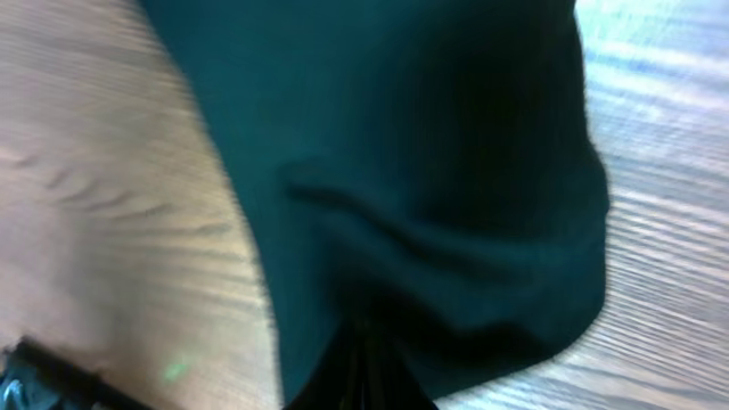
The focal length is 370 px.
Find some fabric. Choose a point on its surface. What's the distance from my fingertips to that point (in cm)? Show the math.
Where the fingertips would meet: pixel (360, 338), depth: about 9.5 cm
Fabric: pixel (393, 107), depth: about 16.7 cm
Forward = object depth - fingertip depth = 16.7 - 9.5 = 7.2 cm
Right of the fingertips: about 1.5 cm
Down from the fingertips: about -7.8 cm
Total distance = sqrt(forward^2 + right^2 + down^2) = sqrt(7.2^2 + 1.5^2 + (-7.8)^2) = 10.7 cm
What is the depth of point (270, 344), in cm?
24.7
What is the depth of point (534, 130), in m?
0.15
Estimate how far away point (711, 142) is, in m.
0.13
